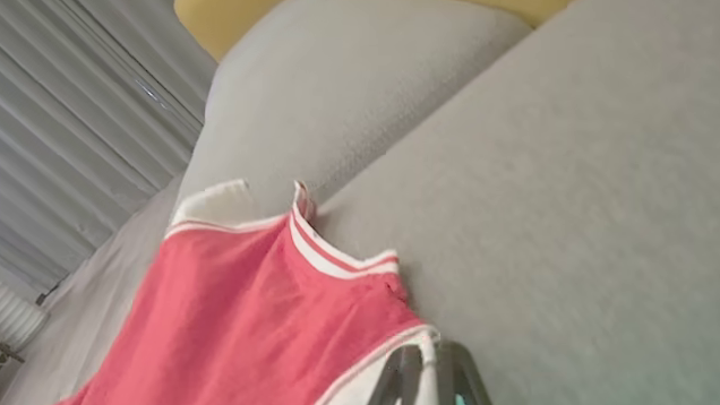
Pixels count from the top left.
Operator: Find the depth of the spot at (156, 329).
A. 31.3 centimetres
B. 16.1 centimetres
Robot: A
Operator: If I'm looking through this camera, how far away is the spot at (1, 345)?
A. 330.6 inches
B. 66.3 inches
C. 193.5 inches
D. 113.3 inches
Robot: D
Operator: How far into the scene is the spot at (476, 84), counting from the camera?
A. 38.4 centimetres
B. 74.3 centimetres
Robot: A
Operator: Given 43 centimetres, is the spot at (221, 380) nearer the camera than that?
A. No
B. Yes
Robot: B
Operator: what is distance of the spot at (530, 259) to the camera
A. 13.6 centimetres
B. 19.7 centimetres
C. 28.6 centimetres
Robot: B
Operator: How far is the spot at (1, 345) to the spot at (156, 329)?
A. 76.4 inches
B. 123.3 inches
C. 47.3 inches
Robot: B
